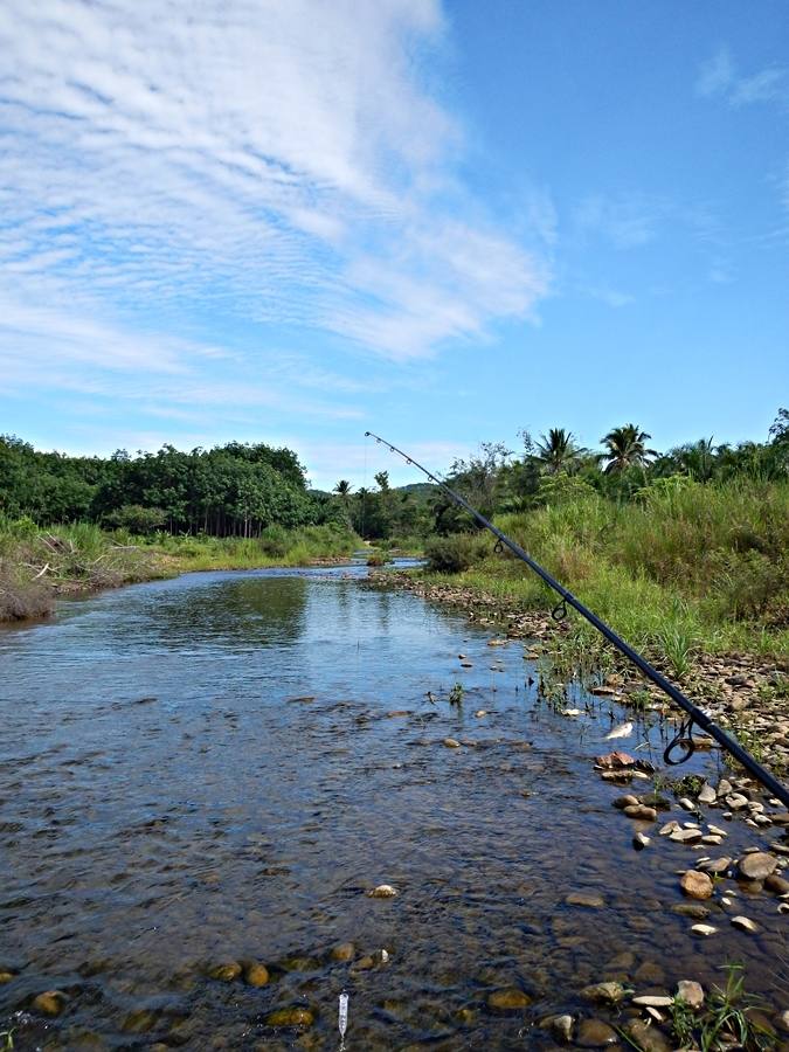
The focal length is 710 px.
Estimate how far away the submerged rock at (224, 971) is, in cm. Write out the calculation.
Opposite edges: (210, 976), (242, 970)
Actual size ~ 14.8 cm
Size in the image = sqrt((242 - 210)**2 + (976 - 970)**2) = 33 px
Distance from the camera = focal length * actual size / size in the image = 710 * 14.8 / 33 = 318.4 cm
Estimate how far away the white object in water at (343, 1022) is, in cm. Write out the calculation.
Opposite edges: (344, 992), (342, 1051)
Actual size ~ 24.5 cm
Size in the image = sqrt((344 - 342)**2 + (1051 - 992)**2) = 59 px
Distance from the camera = focal length * actual size / size in the image = 710 * 24.5 / 59 = 294.8 cm
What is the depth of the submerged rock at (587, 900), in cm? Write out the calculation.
Opposite edges: (565, 897), (604, 903)
Actual size ~ 21.1 cm
Size in the image = sqrt((604 - 565)**2 + (903 - 897)**2) = 39 px
Distance from the camera = focal length * actual size / size in the image = 710 * 21.1 / 39 = 384.1 cm
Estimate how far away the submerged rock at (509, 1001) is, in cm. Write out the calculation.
Opposite edges: (486, 1002), (531, 999)
Actual size ~ 19.0 cm
Size in the image = sqrt((531 - 486)**2 + (1002 - 999)**2) = 45 px
Distance from the camera = focal length * actual size / size in the image = 710 * 19.0 / 45 = 299.8 cm
